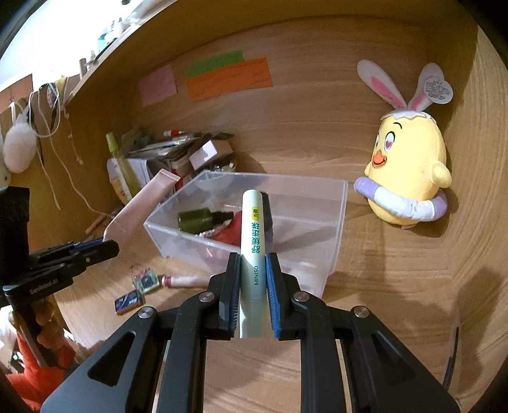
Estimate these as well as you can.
[request] What width must the gripper clear to close on the pale green MINISO tube at (251, 229) in millimeters?
[reply] ~14 millimeters
[request] Of the pink tube at (139, 203) and the dark green bottle at (197, 219), which lies nearer to the camera?
[reply] the pink tube
[request] In terms of distance to the camera, which is greater: the yellow plush chick at (409, 171) or the blue packet at (129, 301)?
[reply] the blue packet
